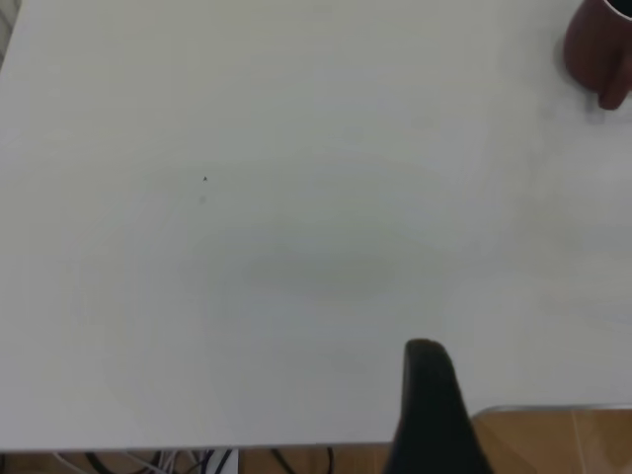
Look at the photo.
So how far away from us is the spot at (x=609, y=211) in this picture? ~53.4 cm
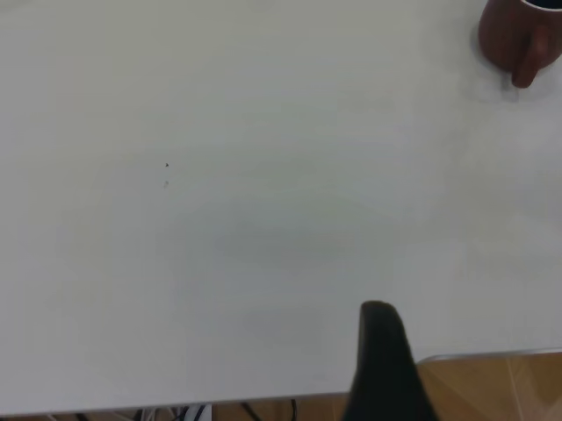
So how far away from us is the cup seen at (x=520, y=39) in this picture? ~54.7 cm
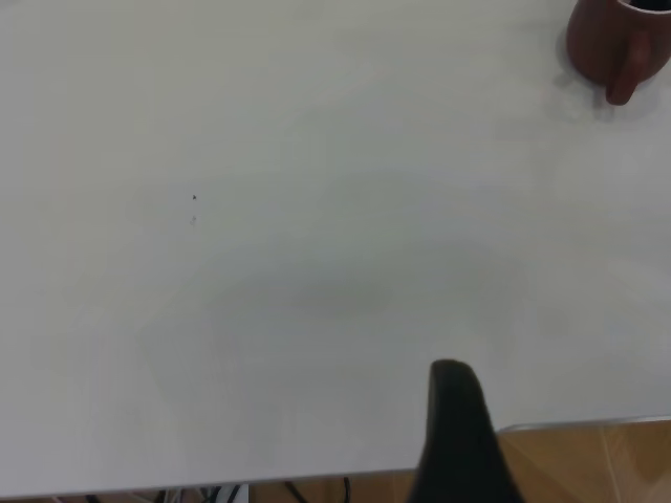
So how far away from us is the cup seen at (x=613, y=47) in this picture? ~55.0 cm
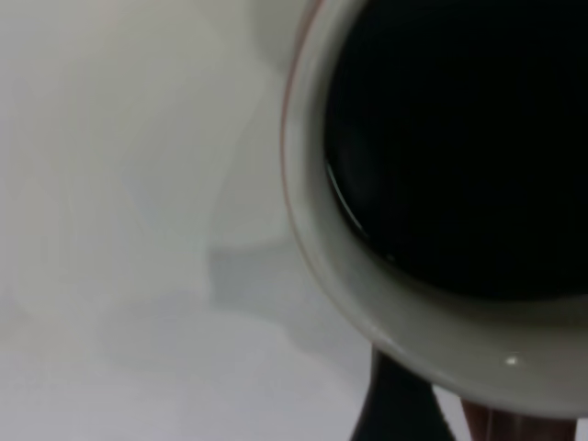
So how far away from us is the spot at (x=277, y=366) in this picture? ~21.6 cm
